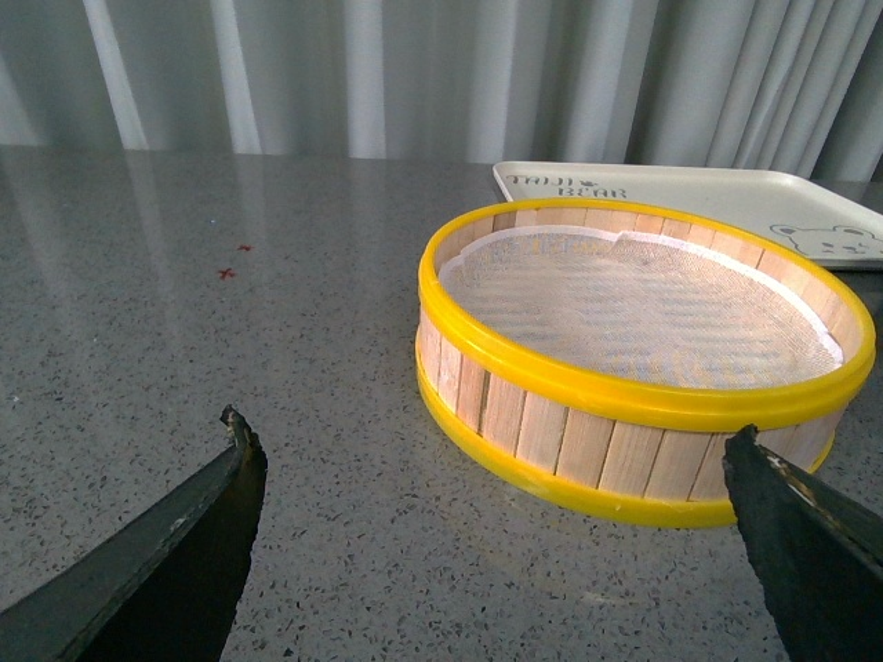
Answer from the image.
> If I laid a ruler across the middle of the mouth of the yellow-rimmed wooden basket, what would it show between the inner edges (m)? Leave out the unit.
0.212
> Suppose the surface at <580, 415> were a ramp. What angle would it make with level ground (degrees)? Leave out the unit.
82
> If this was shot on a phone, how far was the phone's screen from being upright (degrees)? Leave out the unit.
31
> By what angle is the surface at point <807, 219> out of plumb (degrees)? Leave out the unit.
89
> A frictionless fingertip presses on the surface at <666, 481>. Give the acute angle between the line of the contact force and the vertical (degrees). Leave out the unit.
89
